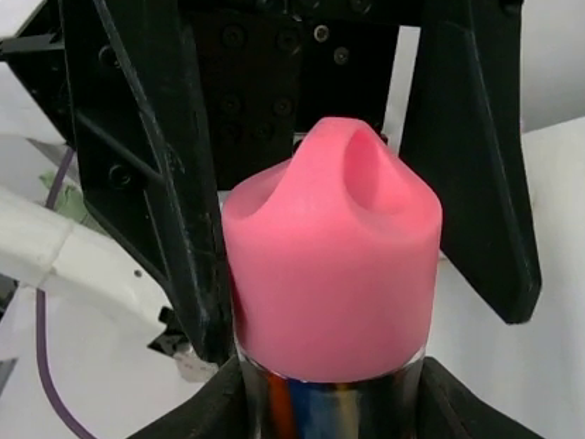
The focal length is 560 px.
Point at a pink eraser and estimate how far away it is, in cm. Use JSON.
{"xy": [330, 232], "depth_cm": 8.8}
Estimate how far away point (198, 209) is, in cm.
10.3
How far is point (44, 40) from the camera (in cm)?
24.4
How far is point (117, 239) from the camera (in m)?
0.136
